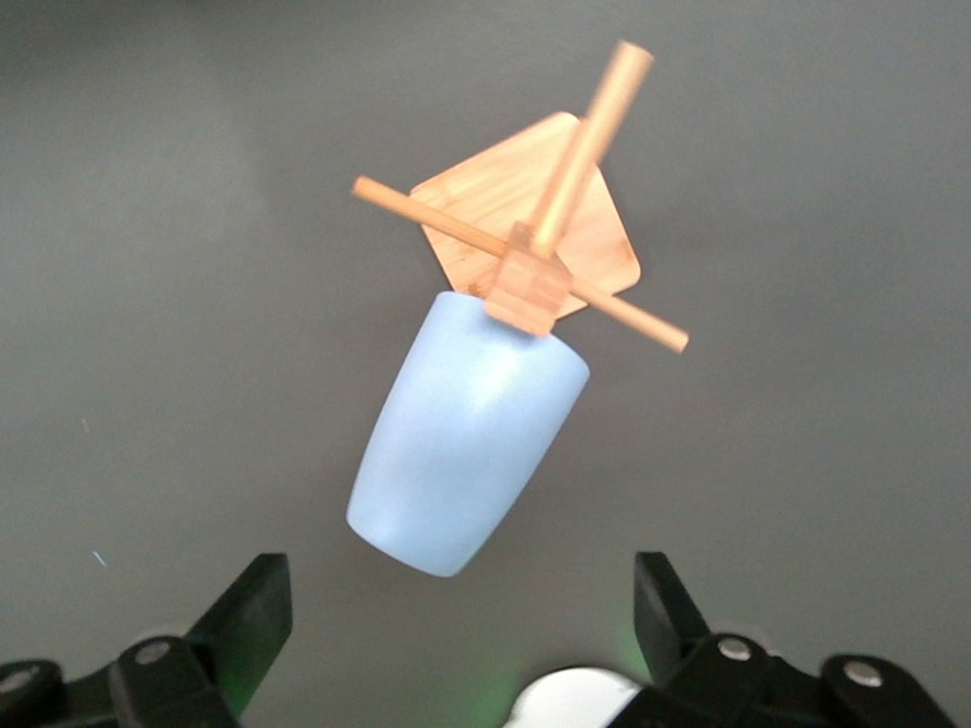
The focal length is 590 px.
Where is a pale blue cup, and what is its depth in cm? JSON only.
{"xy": [483, 395], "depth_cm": 22.6}
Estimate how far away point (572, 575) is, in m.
0.622
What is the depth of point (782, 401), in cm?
56.4
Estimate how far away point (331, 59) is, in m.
0.501
